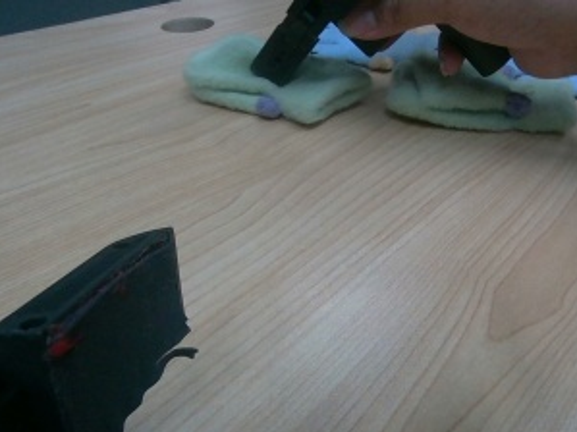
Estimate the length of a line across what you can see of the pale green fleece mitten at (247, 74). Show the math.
True size ≈ 11.4 cm
Endpoints: (188, 59), (357, 102)
Apparent size = sqrt((357 - 188)^2 + (102 - 59)^2) = 174 px
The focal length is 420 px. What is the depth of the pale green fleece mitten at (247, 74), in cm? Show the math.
Depth = focal length * true size / apparent size = 420 * 11.4 / 174 = 27.5 cm
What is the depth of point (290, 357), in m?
0.140
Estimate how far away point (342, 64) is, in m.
0.287
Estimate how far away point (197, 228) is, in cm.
18.6
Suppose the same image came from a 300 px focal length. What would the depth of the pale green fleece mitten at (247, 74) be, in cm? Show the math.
Depth = focal length * true size / apparent size = 300 * 11.4 / 174 = 19.7 cm
